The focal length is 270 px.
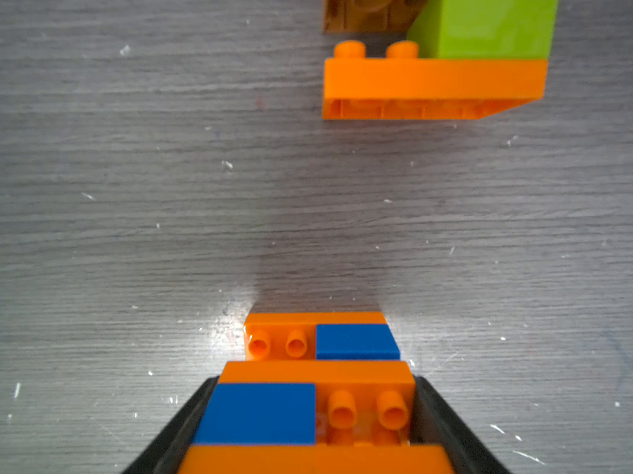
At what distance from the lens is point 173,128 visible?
10.9cm

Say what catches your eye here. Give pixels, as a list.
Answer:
- orange-and-blue lego assembly [315,340]

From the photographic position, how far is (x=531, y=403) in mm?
133

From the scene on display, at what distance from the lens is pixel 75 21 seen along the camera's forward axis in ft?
0.334

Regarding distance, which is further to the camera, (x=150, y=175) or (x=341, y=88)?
(x=150, y=175)

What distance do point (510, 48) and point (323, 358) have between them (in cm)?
10.7

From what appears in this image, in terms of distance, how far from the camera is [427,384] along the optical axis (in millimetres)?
87

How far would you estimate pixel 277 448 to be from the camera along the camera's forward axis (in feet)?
0.210

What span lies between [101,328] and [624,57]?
0.246 m

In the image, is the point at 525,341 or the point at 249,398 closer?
the point at 249,398

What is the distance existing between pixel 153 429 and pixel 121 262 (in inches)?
3.38

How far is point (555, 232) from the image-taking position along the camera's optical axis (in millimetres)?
114

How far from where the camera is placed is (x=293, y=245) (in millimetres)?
118

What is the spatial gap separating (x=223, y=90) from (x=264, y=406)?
0.106 m

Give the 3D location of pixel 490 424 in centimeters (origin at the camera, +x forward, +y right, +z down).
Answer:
(13.6, 9.1, 9.2)

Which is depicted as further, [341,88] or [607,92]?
[607,92]

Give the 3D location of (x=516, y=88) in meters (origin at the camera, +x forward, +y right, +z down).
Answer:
(0.074, 0.057, -0.039)

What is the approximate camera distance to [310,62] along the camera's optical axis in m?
0.103
